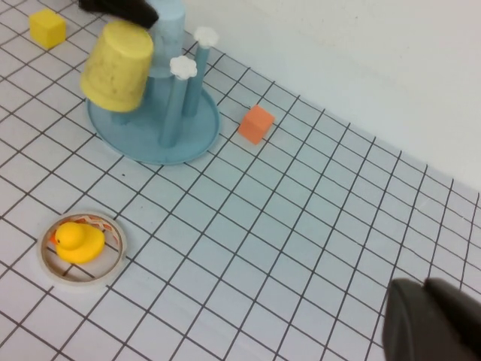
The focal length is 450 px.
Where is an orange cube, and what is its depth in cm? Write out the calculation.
Position in the image: (258, 120)
Opposite edges: (245, 138), (265, 110)
Size in pixels = sqrt((265 - 245)**2 + (138 - 110)**2) = 34 px
Actual size ~ 4.9 cm
Distance = focal length * actual size / size in pixels = 450 * 4.9 / 34 = 64.9 cm
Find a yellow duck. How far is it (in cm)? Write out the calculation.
Position in the image: (79, 242)
Opposite edges: (53, 239), (103, 246)
Size in pixels = sqrt((103 - 53)**2 + (246 - 239)**2) = 50 px
Actual size ~ 5.1 cm
Distance = focal length * actual size / size in pixels = 450 * 5.1 / 50 = 45.9 cm
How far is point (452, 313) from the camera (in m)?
0.094
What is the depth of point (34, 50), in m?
0.642
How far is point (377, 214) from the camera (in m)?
0.669
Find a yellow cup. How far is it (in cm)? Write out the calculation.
Position in the image: (117, 65)
Opposite edges: (106, 109), (128, 22)
Size in pixels = sqrt((128 - 106)**2 + (109 - 22)**2) = 90 px
Actual size ~ 10.3 cm
Distance = focal length * actual size / size in pixels = 450 * 10.3 / 90 = 51.5 cm
